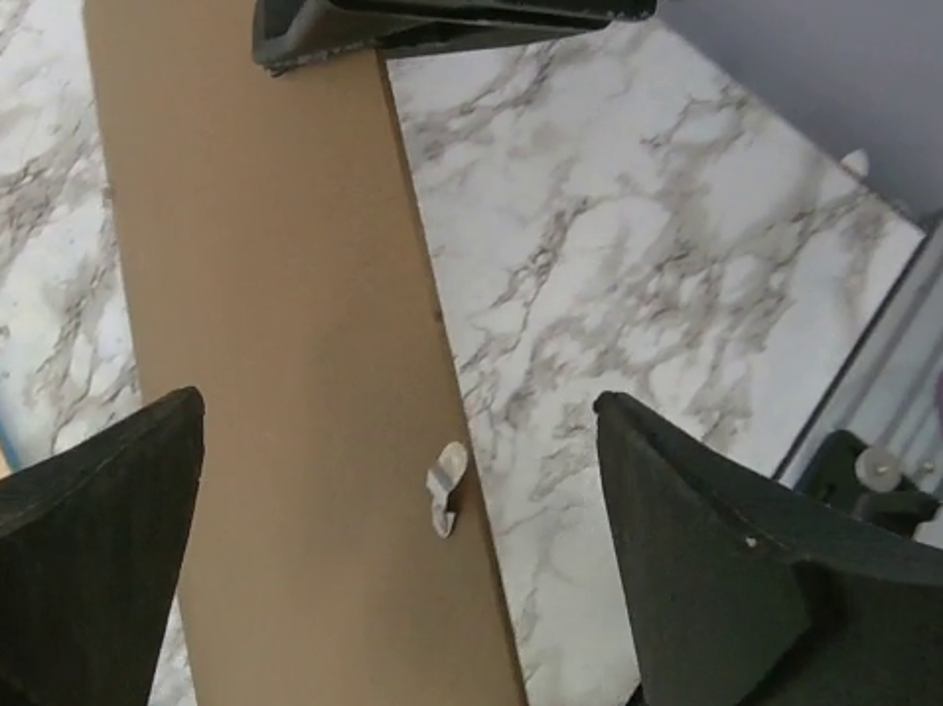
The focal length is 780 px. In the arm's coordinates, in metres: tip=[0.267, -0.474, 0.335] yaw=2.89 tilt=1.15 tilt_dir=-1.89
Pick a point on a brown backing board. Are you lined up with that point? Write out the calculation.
Brown backing board: at (352, 645)
Where the gripper would land if lowered straight down: (390, 421)
Offset right in the image ≈ -0.004 m
Offset up in the image ≈ -0.052 m
Image right, in the arm's axes = (cos(yaw), sin(yaw)) = (cos(2.89), sin(2.89)) = (-0.969, 0.249)
Image up, in the arm's axes = (-sin(yaw), cos(yaw)) = (-0.249, -0.969)
Move = offset right · image right + offset up · image up = -0.004 · (-0.969, 0.249) + (-0.052) · (-0.249, -0.969) = (0.017, 0.049) m
New position = tip + move = (0.267, -0.474) + (0.017, 0.049) = (0.284, -0.425) m
Length of the move = √(0.017² + 0.049²) = 0.052 m
Lined up (within 0.02 m)? 0.052 ≥ 0.02, so no
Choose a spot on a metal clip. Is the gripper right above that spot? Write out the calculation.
Metal clip: at (448, 470)
Where the gripper would land if lowered straight down: (390, 421)
Offset right in the image ≈ 0.010 m
Offset up in the image ≈ -0.012 m
Image right, in the arm's axes = (cos(yaw), sin(yaw)) = (cos(2.89), sin(2.89)) = (-0.969, 0.249)
Image up, in the arm's axes = (-sin(yaw), cos(yaw)) = (-0.249, -0.969)
Move = offset right · image right + offset up · image up = 0.010 · (-0.969, 0.249) + (-0.012) · (-0.249, -0.969) = (-0.007, 0.014) m
New position = tip + move = (0.267, -0.474) + (-0.007, 0.014) = (0.260, -0.460) m
Length of the move = √((-0.007)² + 0.014²) = 0.016 m
Lined up (within 0.02 m)? 0.016 < 0.02, so yes
